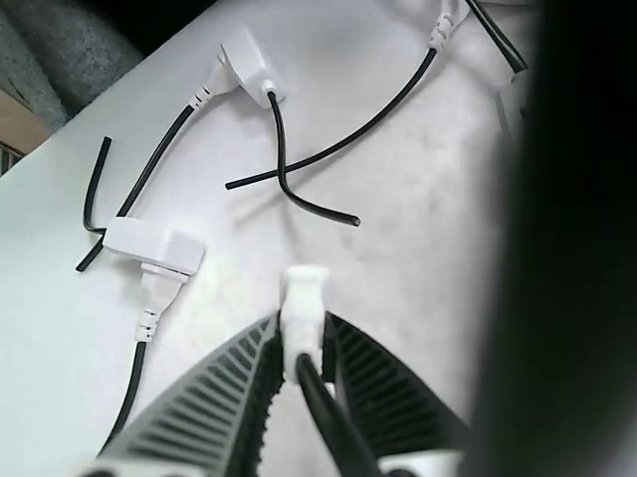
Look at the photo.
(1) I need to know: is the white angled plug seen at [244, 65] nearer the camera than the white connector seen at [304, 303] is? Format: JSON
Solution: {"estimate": false}
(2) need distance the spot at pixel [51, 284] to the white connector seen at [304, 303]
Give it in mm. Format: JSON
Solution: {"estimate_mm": 221}
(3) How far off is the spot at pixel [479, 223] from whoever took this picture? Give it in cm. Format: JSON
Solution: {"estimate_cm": 18.5}
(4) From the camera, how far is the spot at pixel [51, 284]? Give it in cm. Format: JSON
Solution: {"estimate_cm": 28.0}
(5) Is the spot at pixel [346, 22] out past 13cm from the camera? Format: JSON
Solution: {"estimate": true}
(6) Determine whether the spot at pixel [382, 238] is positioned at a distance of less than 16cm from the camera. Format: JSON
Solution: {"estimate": false}
